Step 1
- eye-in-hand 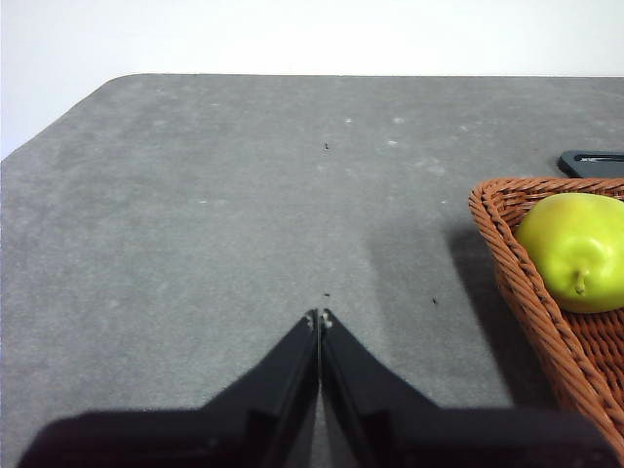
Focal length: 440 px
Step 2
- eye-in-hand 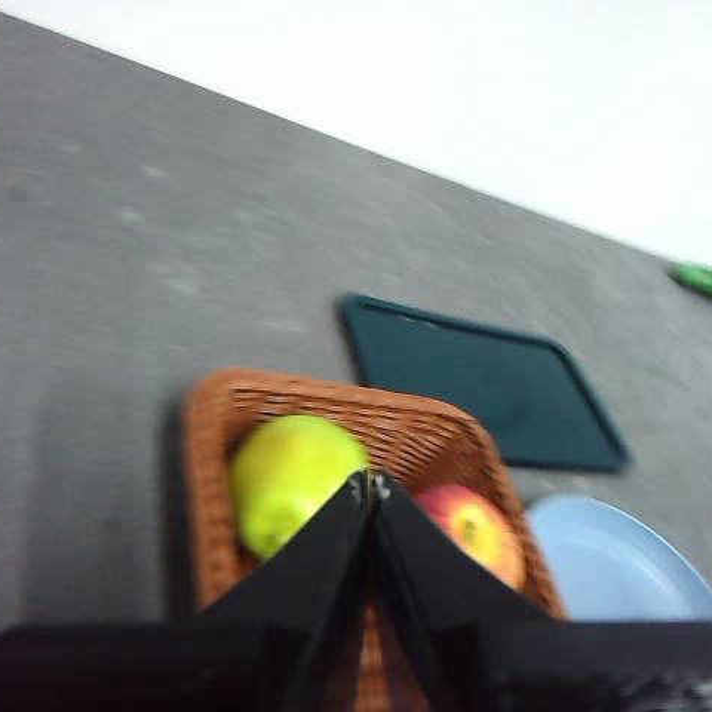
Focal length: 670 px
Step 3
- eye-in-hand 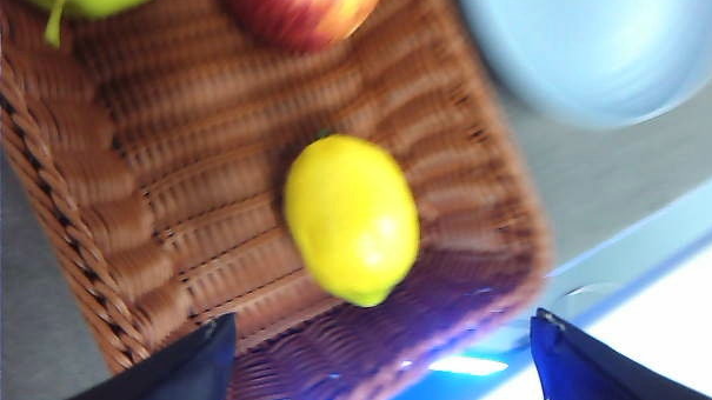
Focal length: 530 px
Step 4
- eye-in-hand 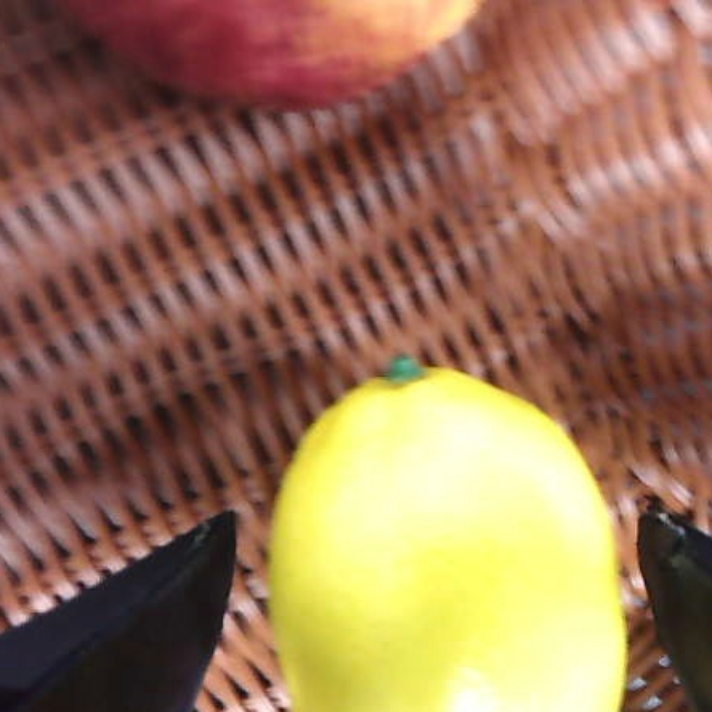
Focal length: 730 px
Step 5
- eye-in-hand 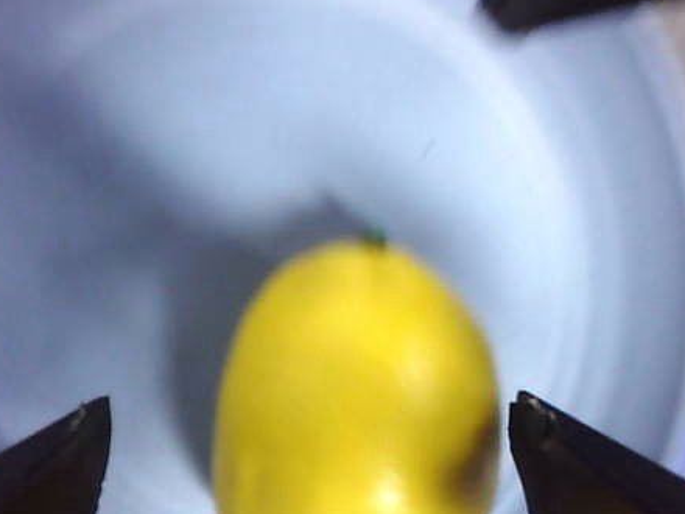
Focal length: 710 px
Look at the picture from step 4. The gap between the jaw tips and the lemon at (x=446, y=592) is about 30 mm.
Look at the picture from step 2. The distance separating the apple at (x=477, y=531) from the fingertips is 220 mm.
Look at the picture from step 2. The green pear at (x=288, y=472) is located 185 mm from the end effector's fingertips.
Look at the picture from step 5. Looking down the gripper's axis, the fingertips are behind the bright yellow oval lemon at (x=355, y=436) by 6 mm.
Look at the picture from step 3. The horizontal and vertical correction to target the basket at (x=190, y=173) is 92 mm left and 4 mm up.
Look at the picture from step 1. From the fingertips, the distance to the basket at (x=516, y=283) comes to 139 mm.
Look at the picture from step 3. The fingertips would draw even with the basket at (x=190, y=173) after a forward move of 130 mm.
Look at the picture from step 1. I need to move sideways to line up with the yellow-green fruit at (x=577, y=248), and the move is 137 mm right.
